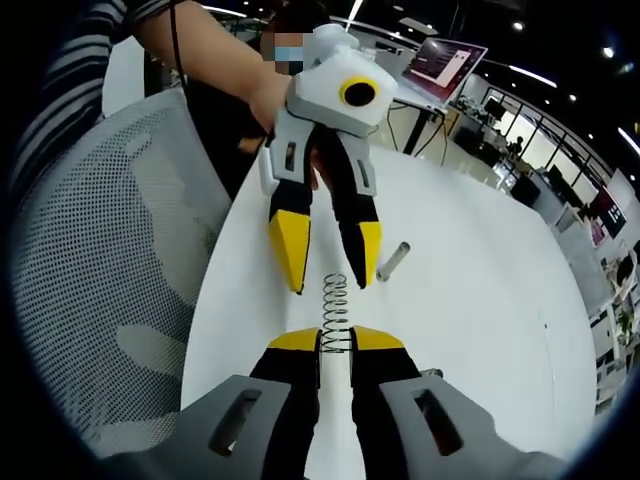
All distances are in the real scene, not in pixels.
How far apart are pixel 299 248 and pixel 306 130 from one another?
89 mm

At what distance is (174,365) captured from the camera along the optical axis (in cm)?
14.5

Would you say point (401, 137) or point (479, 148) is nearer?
point (401, 137)

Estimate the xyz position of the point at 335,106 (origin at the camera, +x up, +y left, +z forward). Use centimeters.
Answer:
(9.5, -0.5, 13.2)

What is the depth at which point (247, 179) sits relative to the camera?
0.31 m

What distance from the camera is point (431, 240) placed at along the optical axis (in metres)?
0.30

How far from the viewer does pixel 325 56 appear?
107 mm

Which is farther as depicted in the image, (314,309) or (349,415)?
(314,309)

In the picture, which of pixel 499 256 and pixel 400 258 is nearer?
pixel 400 258

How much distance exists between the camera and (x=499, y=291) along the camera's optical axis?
263mm

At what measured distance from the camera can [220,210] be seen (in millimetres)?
252

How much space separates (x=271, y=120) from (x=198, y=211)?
0.435 feet

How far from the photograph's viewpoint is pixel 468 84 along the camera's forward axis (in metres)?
3.37

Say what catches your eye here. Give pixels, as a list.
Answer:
- spring (336, 308)

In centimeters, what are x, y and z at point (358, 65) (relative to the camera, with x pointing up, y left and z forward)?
(11.5, -2.0, 10.5)

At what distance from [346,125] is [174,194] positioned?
7.15 inches

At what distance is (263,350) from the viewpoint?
160 mm

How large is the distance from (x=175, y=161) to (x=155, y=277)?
119 mm
